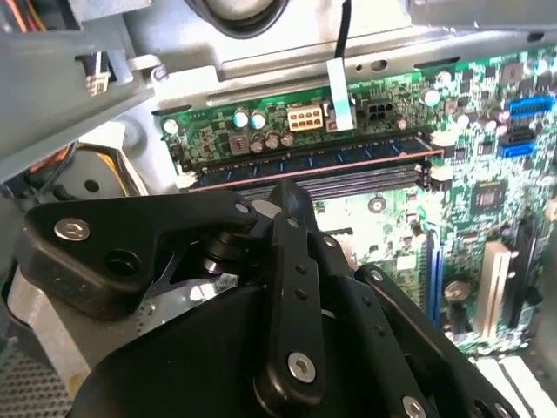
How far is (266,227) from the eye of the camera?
11.7 cm

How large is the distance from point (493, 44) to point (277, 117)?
0.416 ft

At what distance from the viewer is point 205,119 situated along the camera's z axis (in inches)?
7.99

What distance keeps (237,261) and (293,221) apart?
0.99 inches

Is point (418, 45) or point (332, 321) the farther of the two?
point (418, 45)

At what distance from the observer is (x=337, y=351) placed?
0.079 metres

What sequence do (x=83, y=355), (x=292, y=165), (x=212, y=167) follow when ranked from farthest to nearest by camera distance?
1. (x=212, y=167)
2. (x=292, y=165)
3. (x=83, y=355)

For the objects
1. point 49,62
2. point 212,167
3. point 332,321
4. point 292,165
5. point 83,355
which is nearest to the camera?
point 83,355

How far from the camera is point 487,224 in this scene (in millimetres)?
235

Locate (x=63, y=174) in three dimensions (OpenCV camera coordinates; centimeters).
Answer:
(-14.5, -2.3, 23.2)

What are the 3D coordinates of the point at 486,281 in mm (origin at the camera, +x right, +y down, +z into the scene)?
(152, 53, 249)

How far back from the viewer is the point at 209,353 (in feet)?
0.212

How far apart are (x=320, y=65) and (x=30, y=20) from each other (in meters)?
0.147

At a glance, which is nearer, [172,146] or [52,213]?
[52,213]

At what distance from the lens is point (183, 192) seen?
0.208 metres

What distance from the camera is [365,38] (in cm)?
19.4

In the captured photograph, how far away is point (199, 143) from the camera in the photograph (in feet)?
0.687

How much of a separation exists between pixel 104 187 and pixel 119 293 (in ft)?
0.641

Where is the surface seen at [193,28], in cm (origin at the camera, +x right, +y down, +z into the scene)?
(-4.7, -10.1, 19.2)

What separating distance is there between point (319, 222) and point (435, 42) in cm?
12.7

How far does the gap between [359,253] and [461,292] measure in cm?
8.6

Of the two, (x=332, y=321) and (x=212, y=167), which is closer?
(x=332, y=321)

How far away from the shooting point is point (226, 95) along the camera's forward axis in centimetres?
20.5
